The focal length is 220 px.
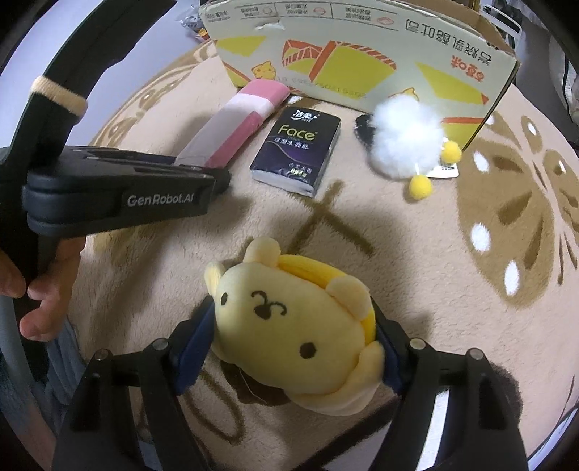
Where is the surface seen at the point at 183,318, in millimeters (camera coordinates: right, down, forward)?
(-75, 55, 139)

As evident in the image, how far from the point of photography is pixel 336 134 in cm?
15.0

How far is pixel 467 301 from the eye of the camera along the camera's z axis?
11.4 centimetres

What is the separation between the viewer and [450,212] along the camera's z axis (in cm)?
13.2

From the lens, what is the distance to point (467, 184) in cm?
13.5

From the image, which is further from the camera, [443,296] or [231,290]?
[443,296]

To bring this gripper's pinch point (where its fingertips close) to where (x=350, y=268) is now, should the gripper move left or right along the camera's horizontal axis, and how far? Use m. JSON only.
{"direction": "right", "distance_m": 0.037}

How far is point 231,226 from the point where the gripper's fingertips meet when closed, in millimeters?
67

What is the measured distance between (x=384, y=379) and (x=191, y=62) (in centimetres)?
48.6

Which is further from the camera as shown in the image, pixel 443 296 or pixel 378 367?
pixel 443 296

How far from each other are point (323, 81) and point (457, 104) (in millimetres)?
109

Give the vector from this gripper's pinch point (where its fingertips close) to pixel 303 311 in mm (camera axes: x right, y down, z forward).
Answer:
(5, -9, -45)

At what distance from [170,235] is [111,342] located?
120 millimetres

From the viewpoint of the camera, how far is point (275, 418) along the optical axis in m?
0.112

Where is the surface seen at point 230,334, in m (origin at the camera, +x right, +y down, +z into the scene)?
(-0.025, 0.039, 0.086)

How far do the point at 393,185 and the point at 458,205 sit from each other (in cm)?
5.7

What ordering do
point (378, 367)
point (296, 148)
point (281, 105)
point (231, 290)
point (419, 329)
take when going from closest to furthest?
point (378, 367) < point (231, 290) < point (419, 329) < point (296, 148) < point (281, 105)

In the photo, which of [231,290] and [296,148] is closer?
[231,290]

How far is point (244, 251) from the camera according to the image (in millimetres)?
147

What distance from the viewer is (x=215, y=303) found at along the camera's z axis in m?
0.099

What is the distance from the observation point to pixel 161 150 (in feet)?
0.629

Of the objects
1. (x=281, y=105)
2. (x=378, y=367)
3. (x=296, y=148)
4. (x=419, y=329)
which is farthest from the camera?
(x=281, y=105)

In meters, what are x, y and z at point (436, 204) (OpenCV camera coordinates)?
(0.108, -0.026, 0.136)

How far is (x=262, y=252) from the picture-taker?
4.31 inches

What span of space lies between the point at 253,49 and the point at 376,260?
19.8cm

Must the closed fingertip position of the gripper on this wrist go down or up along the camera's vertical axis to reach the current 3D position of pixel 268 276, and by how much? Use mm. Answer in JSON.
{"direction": "up", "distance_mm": 21}

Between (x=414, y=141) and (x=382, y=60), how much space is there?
0.065 m
